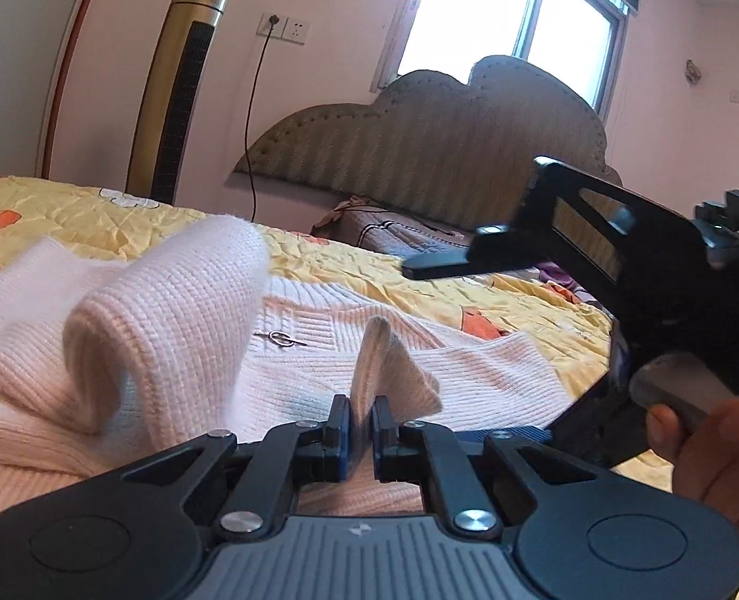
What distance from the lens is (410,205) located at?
143.8 cm

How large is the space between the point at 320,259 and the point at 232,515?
0.47 m

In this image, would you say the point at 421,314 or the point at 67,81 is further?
the point at 67,81

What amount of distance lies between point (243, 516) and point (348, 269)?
1.514 ft

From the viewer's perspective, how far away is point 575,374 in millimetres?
396

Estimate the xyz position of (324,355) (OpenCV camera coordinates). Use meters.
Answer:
(-0.032, 0.040, 0.281)

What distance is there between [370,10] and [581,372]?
4.446ft

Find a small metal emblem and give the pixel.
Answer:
(282, 337)

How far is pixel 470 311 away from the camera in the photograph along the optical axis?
46.3 cm

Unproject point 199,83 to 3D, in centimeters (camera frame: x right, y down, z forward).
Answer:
(-38.3, -50.0, 75.7)

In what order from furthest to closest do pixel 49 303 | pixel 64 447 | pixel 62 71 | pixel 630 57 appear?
pixel 630 57 → pixel 62 71 → pixel 49 303 → pixel 64 447

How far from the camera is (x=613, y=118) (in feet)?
5.15

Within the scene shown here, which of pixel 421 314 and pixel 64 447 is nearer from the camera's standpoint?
pixel 64 447

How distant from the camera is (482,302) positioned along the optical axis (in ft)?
1.88

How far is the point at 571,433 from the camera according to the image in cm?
17.6

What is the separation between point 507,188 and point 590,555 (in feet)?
5.36

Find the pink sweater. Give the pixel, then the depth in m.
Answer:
(470,371), 0.320 m

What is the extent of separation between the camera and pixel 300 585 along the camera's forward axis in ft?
0.15

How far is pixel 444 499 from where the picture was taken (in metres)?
0.07
